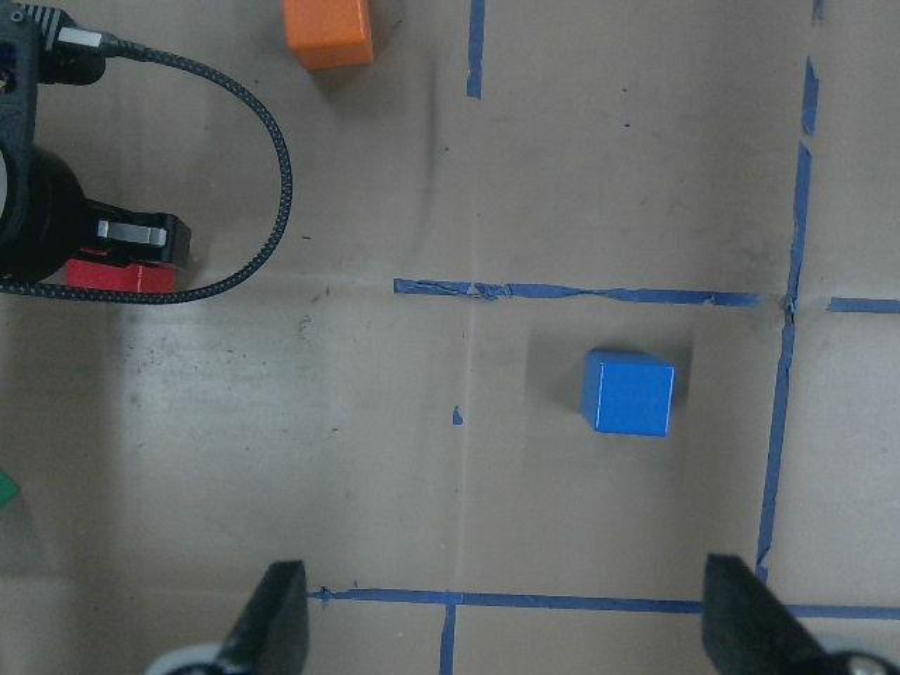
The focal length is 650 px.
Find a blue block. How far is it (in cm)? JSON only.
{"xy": [626, 400], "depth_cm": 43.4}
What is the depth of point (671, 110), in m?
0.460
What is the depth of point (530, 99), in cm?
46.0
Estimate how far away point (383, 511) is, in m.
0.499
